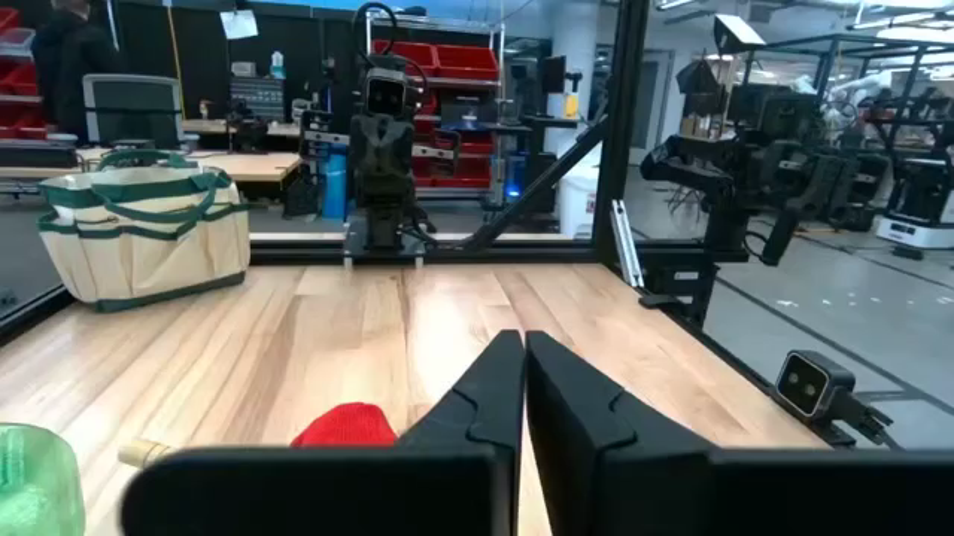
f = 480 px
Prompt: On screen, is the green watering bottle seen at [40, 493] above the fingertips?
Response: no

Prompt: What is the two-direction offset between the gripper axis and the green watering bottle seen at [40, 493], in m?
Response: 0.217m to the left, 0.119m down

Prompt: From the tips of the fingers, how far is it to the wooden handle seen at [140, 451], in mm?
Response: ~312mm

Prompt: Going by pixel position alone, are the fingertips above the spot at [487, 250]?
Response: no

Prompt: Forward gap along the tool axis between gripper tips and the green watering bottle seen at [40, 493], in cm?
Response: ~7.8cm

